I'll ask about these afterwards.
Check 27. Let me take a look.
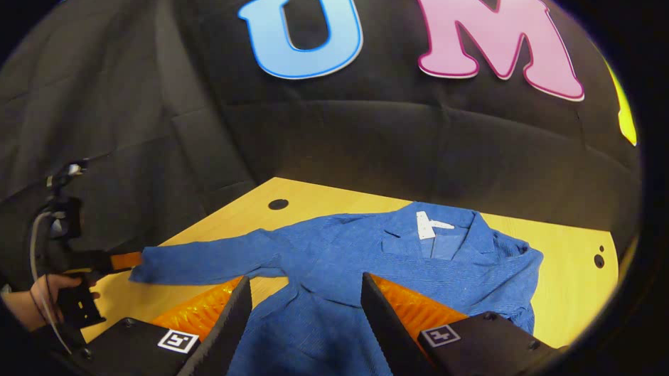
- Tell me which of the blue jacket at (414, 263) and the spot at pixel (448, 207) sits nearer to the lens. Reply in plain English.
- The blue jacket at (414, 263).
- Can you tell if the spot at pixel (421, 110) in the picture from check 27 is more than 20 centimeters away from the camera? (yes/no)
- Yes.
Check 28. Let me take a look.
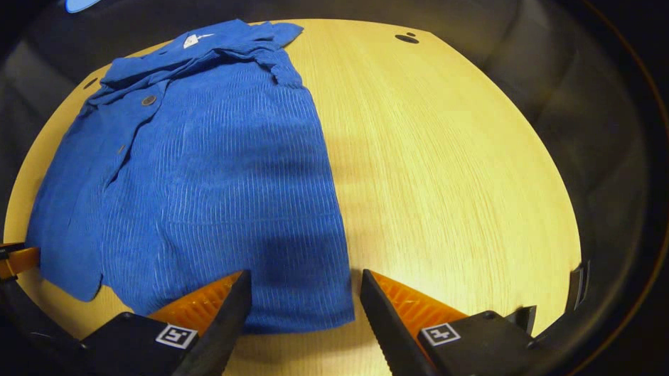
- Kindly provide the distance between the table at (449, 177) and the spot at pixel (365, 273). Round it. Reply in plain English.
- Just about 13 centimeters.
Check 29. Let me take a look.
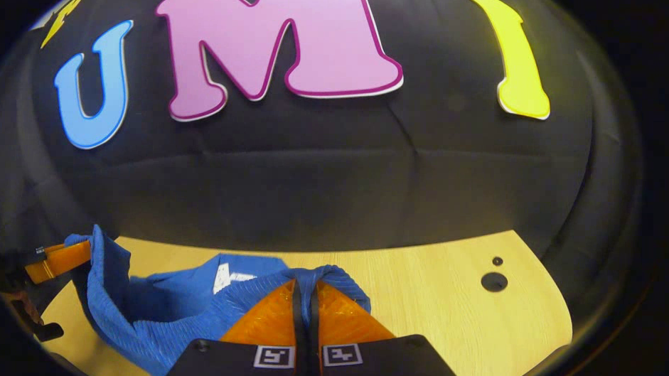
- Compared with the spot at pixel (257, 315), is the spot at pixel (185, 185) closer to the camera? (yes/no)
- No.
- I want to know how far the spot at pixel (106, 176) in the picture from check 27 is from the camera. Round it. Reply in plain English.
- About 53 centimeters from the camera.
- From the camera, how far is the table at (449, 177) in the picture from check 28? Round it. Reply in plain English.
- Somewhere near 20 centimeters.
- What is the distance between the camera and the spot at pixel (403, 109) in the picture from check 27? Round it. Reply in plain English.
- I'd say 43 centimeters.
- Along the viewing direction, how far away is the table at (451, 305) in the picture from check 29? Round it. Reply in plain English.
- It's about 28 centimeters away.
